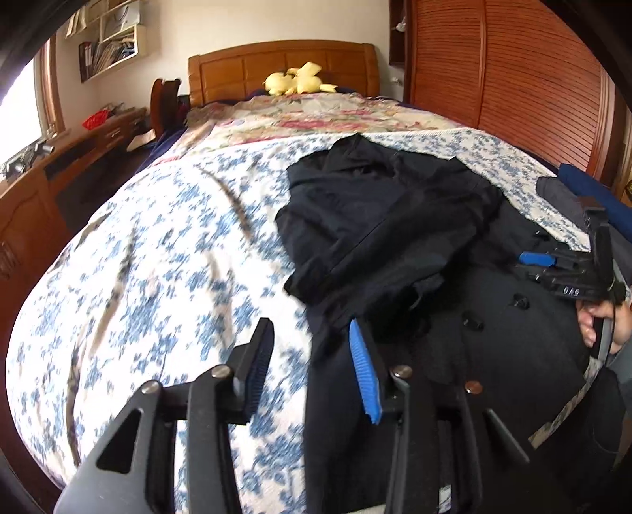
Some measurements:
Find the depth of the spot at pixel x=368, y=336.

Approximately 10.2 cm

Could you figure out which of the spot at pixel x=514, y=191 and the spot at pixel x=488, y=195 is farther away?

The spot at pixel x=514, y=191

Hey, which is nearer the camera, the spot at pixel x=191, y=122 or the spot at pixel x=506, y=264?

The spot at pixel x=506, y=264

depth from camera for the spot at pixel x=294, y=97

Approximately 128.6 cm

